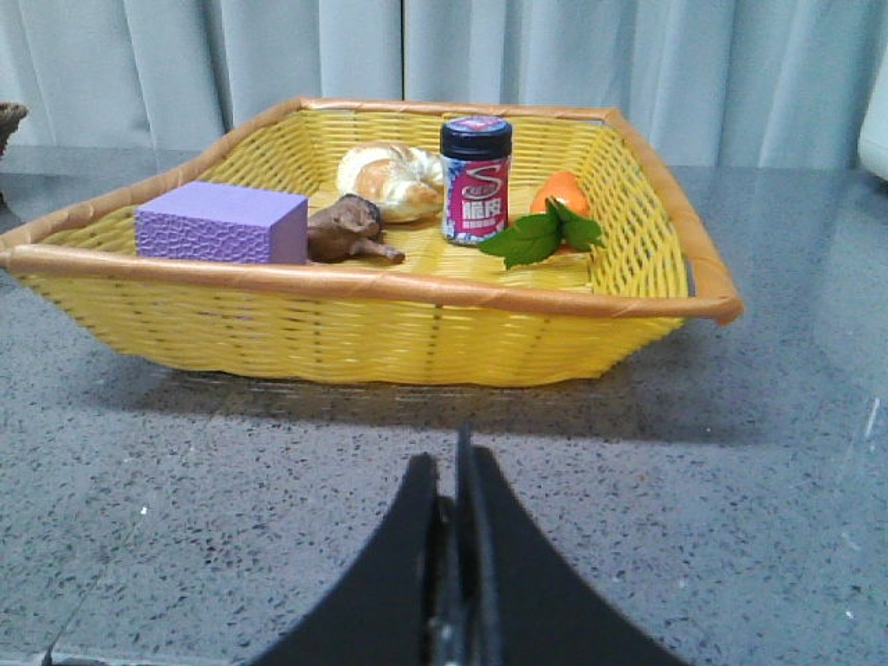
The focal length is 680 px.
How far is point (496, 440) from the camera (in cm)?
27.8
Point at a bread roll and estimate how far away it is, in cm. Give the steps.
Location: (390, 182)
Edges: (389, 144), (389, 222)
Span in the image = 222 - 144 = 78 px
Actual span ≈ 6.0 cm
Distance from the camera = focal length × actual span / span in the image = 680 × 6.0 / 78 = 52.3 cm
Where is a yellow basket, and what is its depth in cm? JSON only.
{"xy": [362, 325], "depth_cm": 26.1}
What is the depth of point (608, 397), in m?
0.310
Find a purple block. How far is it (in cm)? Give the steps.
Location: (224, 221)
Edges: (134, 217), (306, 226)
Span in the image = √((306 - 134)² + (226 - 217)²) = 172 px
Actual span ≈ 7.7 cm
Distance from the camera = focal length × actual span / span in the image = 680 × 7.7 / 172 = 30.4 cm
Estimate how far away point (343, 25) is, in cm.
70.3
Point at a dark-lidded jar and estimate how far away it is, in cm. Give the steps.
Location: (477, 161)
Edges: (475, 115), (475, 243)
Span in the image = 243 - 115 = 128 px
Actual span ≈ 8.4 cm
Distance from the camera = focal length × actual span / span in the image = 680 × 8.4 / 128 = 44.6 cm
